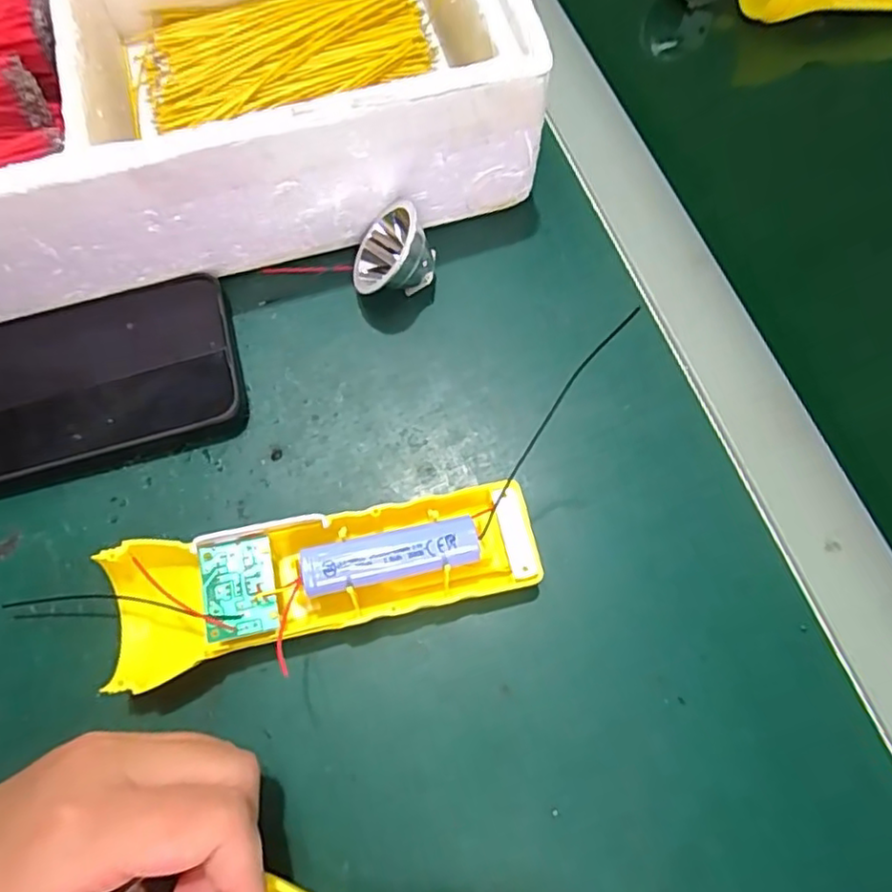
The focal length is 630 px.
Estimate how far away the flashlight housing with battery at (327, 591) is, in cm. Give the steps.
Edges: (119, 623), (529, 512)
Actual span ≈ 16.5 cm
Span in pixels = √((529 − 119)² + (623 − 512)²) = 425 px
Distance from the camera = focal length × actual span ÷ span in pixels = 630 × 16.5 ÷ 425 = 24.5 cm
